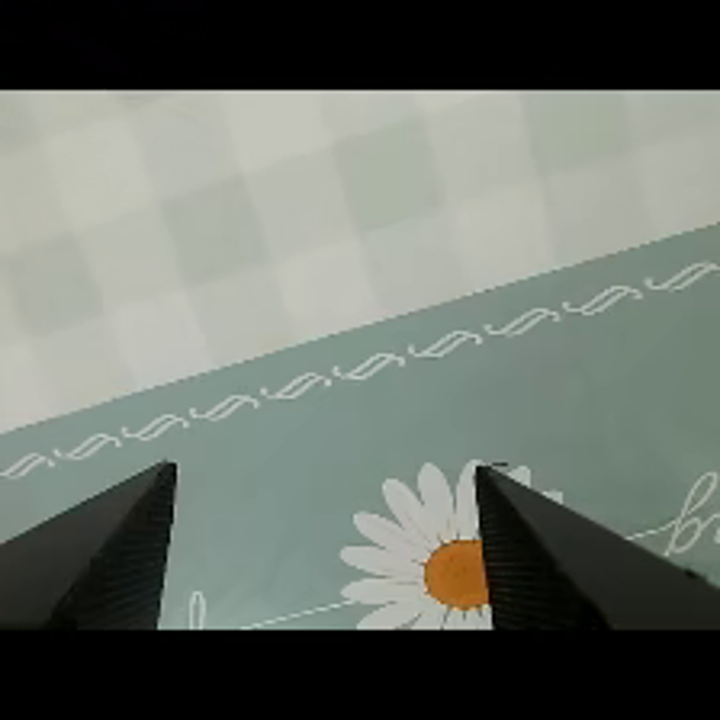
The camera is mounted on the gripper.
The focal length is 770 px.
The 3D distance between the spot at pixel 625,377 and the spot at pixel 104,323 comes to two hundred thirty-six millimetres.
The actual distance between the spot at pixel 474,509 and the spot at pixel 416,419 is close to fifty-three millimetres.
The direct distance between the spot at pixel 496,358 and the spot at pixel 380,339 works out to fifty-two millimetres.
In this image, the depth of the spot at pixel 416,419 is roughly three hundred fifty-six millimetres.
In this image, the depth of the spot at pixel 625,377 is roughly three hundred forty-five millimetres.
